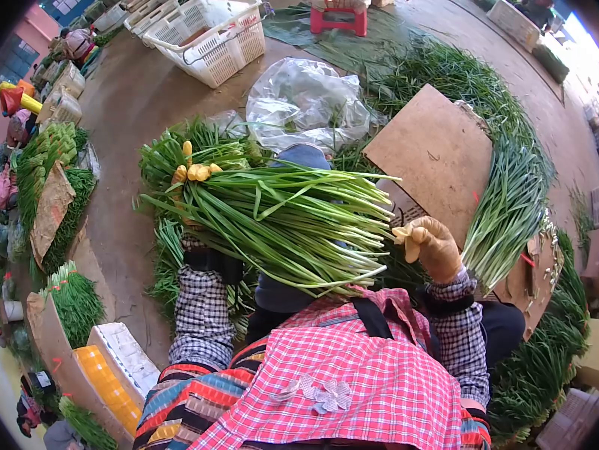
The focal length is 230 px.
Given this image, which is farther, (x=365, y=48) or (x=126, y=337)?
(x=365, y=48)

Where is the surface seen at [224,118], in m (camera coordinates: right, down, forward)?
(-0.324, -0.464, 0.885)

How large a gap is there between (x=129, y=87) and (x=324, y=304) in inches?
72.26

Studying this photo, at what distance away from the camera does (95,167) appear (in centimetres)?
105.0

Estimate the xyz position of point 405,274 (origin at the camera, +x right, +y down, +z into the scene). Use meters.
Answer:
(0.333, 0.153, 0.660)

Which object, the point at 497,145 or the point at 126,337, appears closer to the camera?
the point at 497,145

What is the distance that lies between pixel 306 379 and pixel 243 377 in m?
0.061

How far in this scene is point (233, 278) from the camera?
0.360 meters

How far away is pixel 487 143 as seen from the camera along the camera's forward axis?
459mm

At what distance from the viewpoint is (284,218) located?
0.336 metres

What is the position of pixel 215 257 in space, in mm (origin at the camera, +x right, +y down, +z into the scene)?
(-137, 53, 354)

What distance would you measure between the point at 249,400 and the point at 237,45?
1275 mm

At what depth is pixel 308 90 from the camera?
0.956 meters

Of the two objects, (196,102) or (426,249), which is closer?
(426,249)

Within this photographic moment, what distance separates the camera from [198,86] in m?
1.010

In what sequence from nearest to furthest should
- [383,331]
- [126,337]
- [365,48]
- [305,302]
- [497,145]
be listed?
[383,331]
[305,302]
[497,145]
[126,337]
[365,48]

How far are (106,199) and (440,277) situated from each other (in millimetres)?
1626

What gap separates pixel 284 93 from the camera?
3.166 feet

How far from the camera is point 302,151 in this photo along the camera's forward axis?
1.244 feet

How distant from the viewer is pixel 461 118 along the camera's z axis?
0.478 metres

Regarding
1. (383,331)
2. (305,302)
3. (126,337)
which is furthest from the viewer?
(126,337)

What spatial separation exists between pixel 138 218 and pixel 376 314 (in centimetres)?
116.6

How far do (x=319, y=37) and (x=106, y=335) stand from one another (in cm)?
198.5
